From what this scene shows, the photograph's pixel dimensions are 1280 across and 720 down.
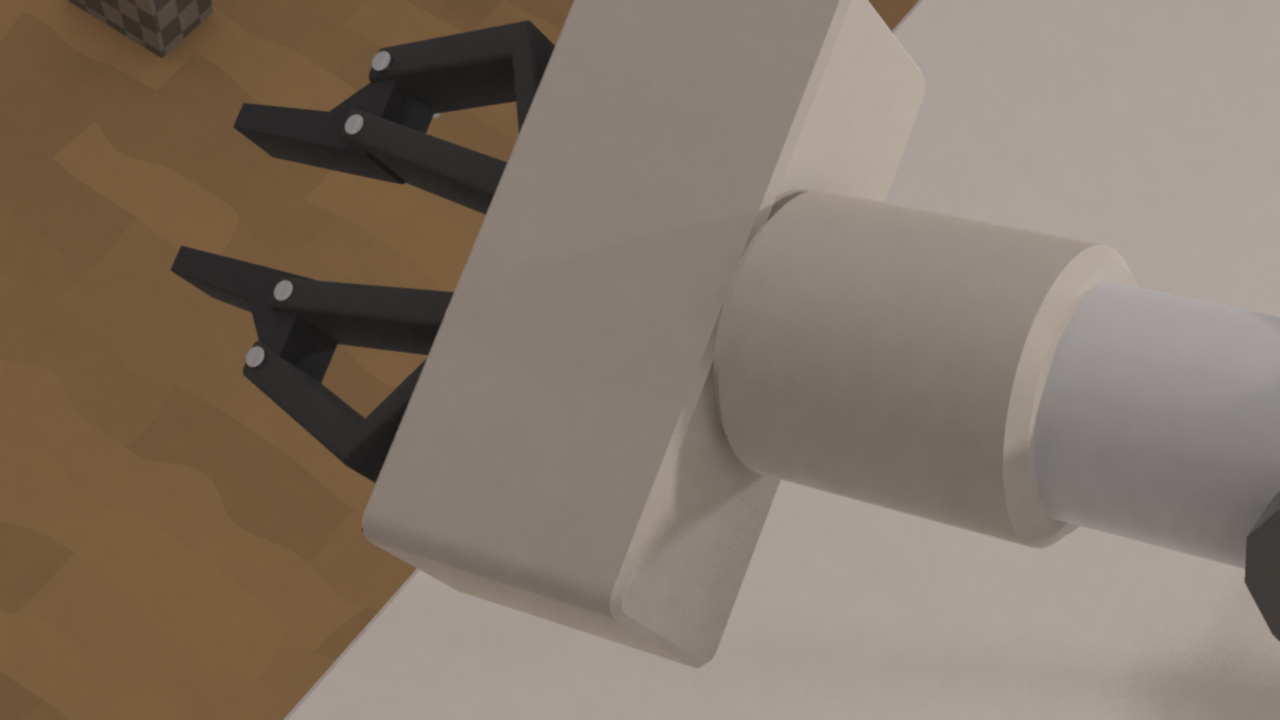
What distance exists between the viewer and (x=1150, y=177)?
90.1cm

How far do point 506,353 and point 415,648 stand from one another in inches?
13.61

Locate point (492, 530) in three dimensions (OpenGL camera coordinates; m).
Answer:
(-0.027, -0.031, -0.448)

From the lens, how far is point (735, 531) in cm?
46.2

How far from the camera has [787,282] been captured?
1.419ft

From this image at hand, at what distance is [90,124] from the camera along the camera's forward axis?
209.3 centimetres

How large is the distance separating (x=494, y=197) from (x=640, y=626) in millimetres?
92

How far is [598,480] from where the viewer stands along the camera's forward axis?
17.39 inches

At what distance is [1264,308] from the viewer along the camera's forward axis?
2.852ft

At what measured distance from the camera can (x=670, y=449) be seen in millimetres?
438

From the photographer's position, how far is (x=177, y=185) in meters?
2.06

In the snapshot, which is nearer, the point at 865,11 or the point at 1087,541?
the point at 865,11

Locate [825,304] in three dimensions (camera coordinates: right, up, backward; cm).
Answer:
(3.2, 1.0, -42.7)

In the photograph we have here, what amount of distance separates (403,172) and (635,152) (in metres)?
0.07

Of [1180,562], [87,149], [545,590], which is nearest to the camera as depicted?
[545,590]

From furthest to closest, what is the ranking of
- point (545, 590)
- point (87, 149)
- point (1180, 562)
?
point (87, 149) > point (1180, 562) > point (545, 590)

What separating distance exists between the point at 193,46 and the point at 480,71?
1.69 metres

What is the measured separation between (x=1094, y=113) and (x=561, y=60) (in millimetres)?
476

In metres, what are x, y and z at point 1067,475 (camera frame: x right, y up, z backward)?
(0.072, -0.019, -0.412)

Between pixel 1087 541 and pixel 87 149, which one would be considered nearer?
pixel 1087 541

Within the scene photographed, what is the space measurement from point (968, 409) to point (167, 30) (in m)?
1.79

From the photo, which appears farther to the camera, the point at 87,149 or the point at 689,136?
the point at 87,149

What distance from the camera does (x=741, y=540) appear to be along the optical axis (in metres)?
0.47
